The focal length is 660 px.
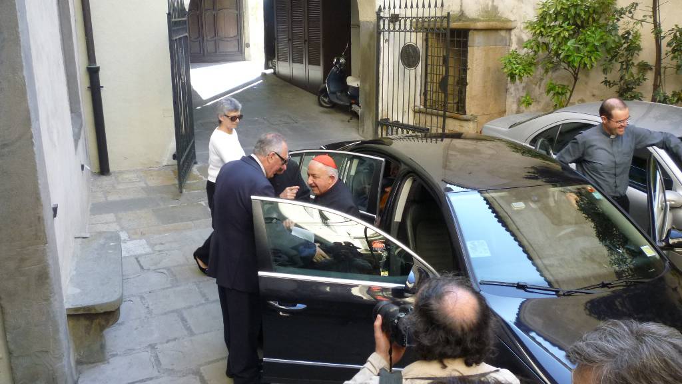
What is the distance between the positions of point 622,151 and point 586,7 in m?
5.00

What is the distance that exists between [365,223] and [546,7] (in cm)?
727

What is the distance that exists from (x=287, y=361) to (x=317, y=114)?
970 centimetres

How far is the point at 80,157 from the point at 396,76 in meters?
5.72

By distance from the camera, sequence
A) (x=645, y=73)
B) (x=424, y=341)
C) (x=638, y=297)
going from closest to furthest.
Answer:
(x=424, y=341)
(x=638, y=297)
(x=645, y=73)

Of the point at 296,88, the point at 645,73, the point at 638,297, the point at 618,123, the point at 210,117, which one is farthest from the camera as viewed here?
the point at 296,88

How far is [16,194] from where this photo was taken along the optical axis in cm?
363

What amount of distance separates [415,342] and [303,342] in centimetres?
178

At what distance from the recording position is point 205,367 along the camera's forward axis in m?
4.54

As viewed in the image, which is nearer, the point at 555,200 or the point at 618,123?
the point at 555,200

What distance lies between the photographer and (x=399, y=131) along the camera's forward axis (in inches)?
438

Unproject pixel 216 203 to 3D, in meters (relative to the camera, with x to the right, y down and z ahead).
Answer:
(-0.76, 0.07, 3.98)

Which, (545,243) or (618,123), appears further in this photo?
(618,123)

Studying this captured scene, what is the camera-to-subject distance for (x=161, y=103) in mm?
9383

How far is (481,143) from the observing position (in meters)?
4.91

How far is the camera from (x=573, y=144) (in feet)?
17.6

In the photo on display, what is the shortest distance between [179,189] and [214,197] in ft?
14.8

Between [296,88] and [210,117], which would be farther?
[296,88]

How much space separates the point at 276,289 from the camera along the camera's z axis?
12.2 ft

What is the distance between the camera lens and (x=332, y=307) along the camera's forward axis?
12.1 feet

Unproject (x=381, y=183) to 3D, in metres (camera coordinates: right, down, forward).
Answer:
(0.30, -0.06, 4.90)

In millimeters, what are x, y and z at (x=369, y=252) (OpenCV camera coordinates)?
(165, 342, 3723)

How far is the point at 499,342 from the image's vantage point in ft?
10.6
